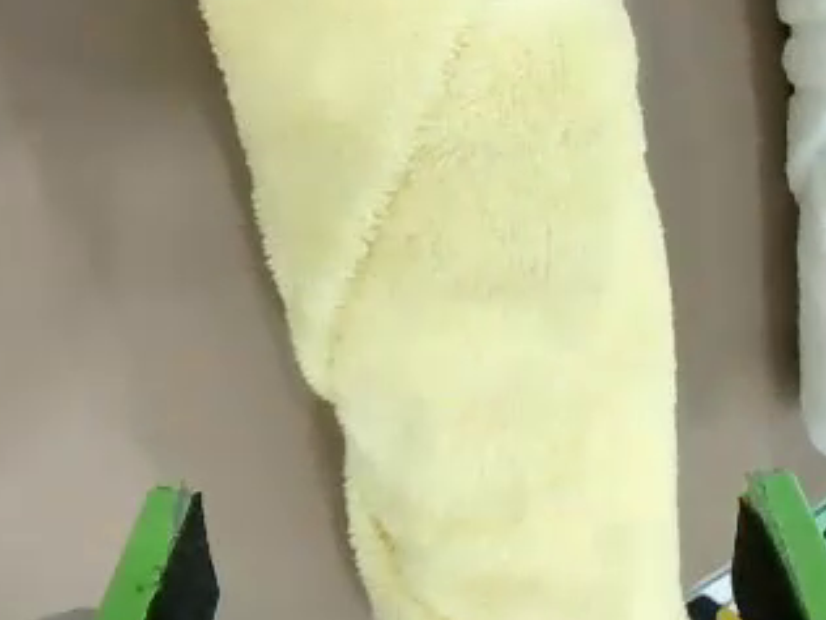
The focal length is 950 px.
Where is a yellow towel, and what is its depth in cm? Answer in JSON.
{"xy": [422, 40], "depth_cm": 15.7}
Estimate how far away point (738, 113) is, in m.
0.288
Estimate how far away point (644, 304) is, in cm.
19.2
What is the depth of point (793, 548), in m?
0.116
